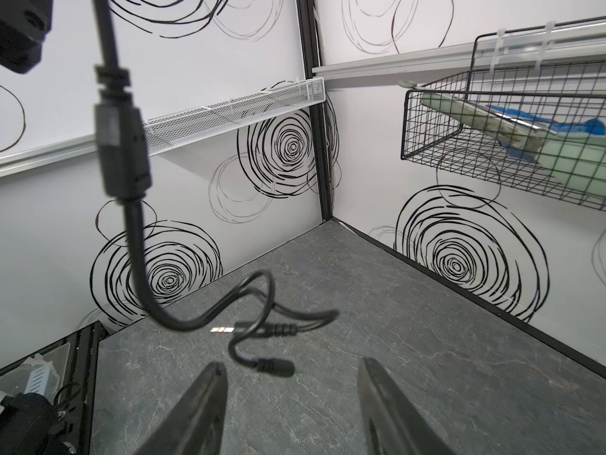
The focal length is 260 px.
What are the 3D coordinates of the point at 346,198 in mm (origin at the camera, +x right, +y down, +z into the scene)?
(139, -90, 844)

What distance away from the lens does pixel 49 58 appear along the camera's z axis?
0.431 meters

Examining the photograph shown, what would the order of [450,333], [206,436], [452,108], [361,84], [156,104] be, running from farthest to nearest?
[361,84] > [156,104] > [450,333] > [452,108] > [206,436]

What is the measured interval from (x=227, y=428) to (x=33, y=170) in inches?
22.66

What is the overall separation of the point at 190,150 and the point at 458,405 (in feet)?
2.308

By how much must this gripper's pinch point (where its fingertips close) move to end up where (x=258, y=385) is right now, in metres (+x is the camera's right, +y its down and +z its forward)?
(-0.074, 0.212, 0.355)

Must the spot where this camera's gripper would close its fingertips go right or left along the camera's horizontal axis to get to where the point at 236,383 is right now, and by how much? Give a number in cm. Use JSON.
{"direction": "left", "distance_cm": 11.7}

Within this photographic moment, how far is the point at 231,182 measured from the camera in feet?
2.306

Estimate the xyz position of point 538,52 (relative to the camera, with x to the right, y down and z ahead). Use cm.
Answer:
(29.5, -20.5, 33.3)

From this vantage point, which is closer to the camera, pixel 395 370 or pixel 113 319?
pixel 395 370

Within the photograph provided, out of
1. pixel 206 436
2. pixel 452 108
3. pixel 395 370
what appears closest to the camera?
pixel 206 436

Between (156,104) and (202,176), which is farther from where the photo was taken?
(202,176)

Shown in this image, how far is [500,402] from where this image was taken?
38.8 centimetres

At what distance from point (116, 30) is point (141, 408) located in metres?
0.663

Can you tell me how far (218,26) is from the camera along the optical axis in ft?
1.855

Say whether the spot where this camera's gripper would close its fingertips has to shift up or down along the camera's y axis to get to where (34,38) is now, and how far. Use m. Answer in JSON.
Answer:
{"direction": "up", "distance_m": 0.133}

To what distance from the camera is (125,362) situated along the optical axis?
52.1cm

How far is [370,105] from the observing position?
63.7cm

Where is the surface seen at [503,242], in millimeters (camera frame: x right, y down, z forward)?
(378, 26, 501)

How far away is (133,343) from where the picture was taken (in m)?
0.557

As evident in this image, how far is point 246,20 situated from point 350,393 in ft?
2.501

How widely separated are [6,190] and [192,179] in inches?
13.37

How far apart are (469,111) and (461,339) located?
37.2cm

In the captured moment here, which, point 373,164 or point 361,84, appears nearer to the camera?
point 361,84

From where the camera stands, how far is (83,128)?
0.486 meters

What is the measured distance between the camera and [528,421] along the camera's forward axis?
36.7cm

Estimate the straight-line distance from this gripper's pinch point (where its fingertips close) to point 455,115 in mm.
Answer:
321
